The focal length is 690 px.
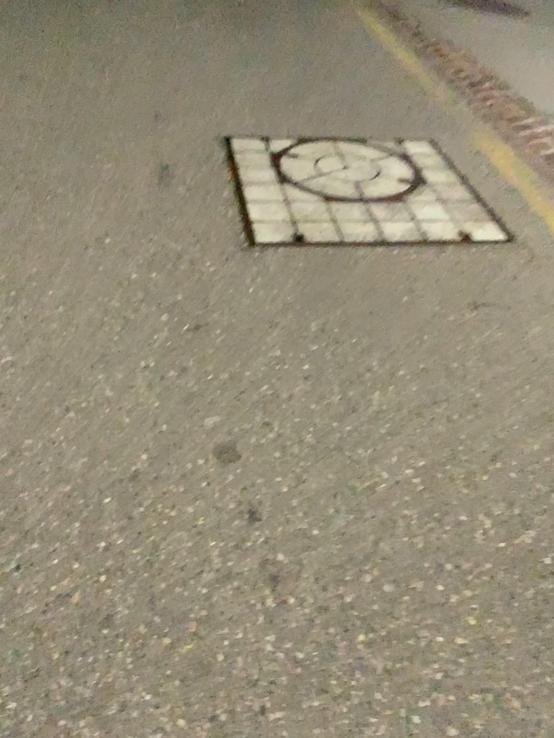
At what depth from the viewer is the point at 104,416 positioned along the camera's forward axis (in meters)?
1.92

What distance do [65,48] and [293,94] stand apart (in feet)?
5.65

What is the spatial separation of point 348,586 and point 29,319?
53.1 inches

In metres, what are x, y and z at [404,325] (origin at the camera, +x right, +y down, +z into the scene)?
(0.44, -0.15, 2.41)

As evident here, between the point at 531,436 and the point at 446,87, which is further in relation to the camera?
the point at 446,87

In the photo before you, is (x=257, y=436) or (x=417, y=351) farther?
(x=417, y=351)

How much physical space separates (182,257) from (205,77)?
7.59ft

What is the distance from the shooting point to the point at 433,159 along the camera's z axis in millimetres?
3585

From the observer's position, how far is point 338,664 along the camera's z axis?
1435 mm

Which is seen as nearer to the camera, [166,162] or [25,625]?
[25,625]

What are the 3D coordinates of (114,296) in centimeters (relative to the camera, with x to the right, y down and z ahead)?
(-56, -25, 238)

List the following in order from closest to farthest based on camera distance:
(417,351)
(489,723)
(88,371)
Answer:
(489,723), (88,371), (417,351)

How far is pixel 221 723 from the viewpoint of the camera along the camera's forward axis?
1.32 m

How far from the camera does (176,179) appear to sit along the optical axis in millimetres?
3159

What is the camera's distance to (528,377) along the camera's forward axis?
88.4 inches

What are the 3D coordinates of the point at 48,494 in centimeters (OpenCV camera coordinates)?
(-56, 31, 169)

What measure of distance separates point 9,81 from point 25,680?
12.4 feet

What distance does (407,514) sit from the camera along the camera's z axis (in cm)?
176

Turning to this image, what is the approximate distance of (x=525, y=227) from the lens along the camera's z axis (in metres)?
3.06

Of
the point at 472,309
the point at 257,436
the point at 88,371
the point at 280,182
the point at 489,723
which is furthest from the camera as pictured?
the point at 280,182

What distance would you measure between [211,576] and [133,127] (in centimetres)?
278

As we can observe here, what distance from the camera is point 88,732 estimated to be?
1.28 metres

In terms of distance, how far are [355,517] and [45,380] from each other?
3.20 feet
